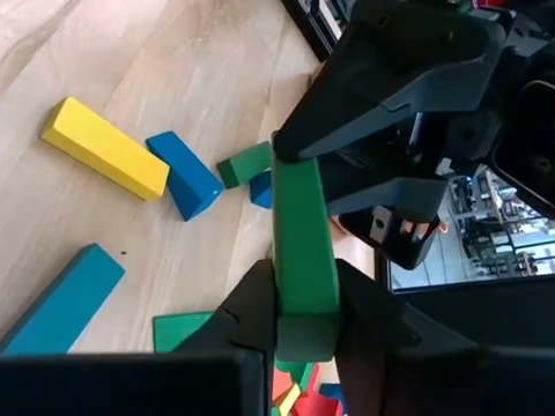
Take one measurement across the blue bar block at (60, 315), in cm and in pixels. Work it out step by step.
True span ≈ 2.6 cm
Opposite edges: (39, 296), (80, 332)
Span in pixels = √((80 − 39)² + (332 − 296)²) = 55 px
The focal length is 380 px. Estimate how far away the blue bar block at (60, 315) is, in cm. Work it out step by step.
Depth = focal length × true span ÷ span in pixels = 380 × 2.6 ÷ 55 = 18.0 cm
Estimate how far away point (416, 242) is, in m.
0.20
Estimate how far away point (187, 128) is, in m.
0.30
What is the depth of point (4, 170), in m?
0.18
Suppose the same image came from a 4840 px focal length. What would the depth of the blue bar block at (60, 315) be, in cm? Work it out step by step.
Depth = focal length × true span ÷ span in pixels = 4840 × 2.6 ÷ 55 = 228.8 cm
